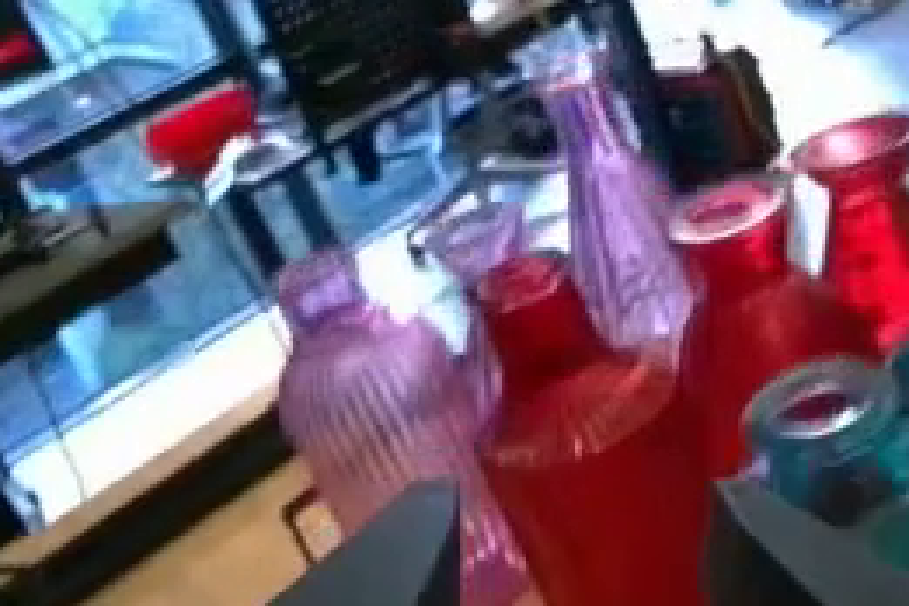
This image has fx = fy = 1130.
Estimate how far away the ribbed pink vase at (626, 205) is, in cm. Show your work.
True span ≈ 4.0 cm
Edge pixels: (569, 219), (671, 195)
Span in the image = sqrt((671 - 569)^2 + (219 - 195)^2) = 105 px
Depth = focal length * true span / span in the image = 1130 * 4.0 / 105 = 43.0 cm
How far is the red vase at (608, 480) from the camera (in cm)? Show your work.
True span ≈ 5.2 cm
Edge pixels: (513, 524), (694, 442)
Span in the image = sqrt((694 - 513)^2 + (524 - 442)^2) = 199 px
Depth = focal length * true span / span in the image = 1130 * 5.2 / 199 = 29.5 cm
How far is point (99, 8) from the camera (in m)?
3.804
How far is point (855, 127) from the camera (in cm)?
36.1
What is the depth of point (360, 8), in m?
2.504
